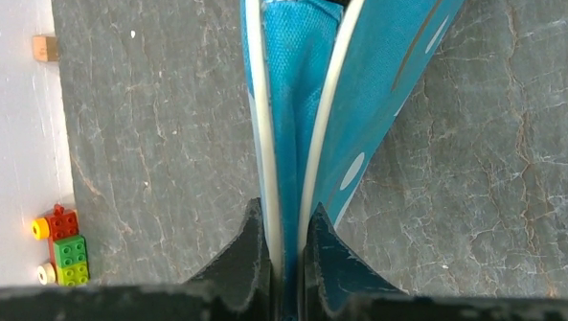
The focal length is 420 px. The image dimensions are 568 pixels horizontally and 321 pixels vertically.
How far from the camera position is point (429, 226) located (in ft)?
0.939

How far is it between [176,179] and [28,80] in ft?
0.837

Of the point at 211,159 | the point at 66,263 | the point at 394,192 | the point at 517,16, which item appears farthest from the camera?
the point at 66,263

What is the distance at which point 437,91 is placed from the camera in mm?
266

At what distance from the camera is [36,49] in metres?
0.512

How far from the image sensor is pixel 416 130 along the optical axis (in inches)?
10.98

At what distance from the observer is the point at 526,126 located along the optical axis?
241 millimetres

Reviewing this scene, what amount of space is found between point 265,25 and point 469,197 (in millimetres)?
231

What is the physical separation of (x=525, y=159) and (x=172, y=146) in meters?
0.313

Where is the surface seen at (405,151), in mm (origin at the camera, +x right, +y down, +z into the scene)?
(85, -6, 286)

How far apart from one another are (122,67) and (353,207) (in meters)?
0.292

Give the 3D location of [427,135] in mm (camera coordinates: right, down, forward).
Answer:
(97, -17, 275)

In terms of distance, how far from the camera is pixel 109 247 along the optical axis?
524 millimetres

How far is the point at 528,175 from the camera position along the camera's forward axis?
245 mm

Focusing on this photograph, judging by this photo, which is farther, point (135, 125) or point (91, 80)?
point (91, 80)

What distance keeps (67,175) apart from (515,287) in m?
0.527

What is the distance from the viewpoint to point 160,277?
47.5cm

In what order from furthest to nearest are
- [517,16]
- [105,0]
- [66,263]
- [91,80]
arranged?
[66,263] > [91,80] > [105,0] > [517,16]

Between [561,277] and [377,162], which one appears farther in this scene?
[377,162]

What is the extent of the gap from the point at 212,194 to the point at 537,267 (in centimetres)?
27.5

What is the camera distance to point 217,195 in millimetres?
398

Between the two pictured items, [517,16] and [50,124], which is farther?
[50,124]

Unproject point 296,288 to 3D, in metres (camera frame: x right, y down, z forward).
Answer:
(0.003, 0.033, 0.106)
